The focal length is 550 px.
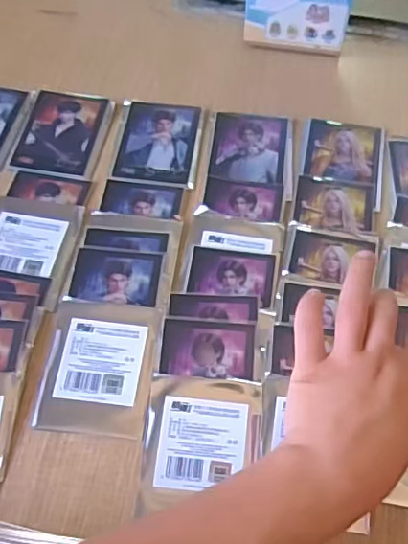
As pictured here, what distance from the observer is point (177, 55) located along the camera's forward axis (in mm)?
622

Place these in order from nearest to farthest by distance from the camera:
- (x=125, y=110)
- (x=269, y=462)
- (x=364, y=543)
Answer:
(x=269, y=462)
(x=364, y=543)
(x=125, y=110)

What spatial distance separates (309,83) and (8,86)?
0.30 metres

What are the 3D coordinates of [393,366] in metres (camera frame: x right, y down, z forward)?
(0.117, 0.058, 0.330)

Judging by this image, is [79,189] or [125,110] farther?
[125,110]

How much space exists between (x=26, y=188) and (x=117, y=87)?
15.5cm

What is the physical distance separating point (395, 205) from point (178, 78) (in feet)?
0.87

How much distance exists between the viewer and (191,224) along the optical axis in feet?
1.60

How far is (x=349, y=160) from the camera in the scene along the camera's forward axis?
527 mm

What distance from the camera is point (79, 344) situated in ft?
1.39

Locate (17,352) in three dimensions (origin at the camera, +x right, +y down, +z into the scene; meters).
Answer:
(-0.138, 0.062, 0.419)

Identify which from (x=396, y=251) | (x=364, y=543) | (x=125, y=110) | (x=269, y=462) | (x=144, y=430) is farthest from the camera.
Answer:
(x=125, y=110)

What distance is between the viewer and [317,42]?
60.1cm

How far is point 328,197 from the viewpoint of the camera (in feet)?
1.65

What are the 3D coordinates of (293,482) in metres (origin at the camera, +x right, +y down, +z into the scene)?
(0.048, 0.112, 0.281)

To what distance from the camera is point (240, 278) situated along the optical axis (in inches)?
17.92

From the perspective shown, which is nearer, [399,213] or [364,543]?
[364,543]

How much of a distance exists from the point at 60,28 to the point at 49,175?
0.21 m

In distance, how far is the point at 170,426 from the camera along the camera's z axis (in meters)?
0.38

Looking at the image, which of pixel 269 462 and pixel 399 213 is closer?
pixel 269 462

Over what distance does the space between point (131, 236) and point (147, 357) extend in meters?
0.12

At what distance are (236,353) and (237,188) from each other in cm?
16.8

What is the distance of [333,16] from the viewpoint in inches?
22.72
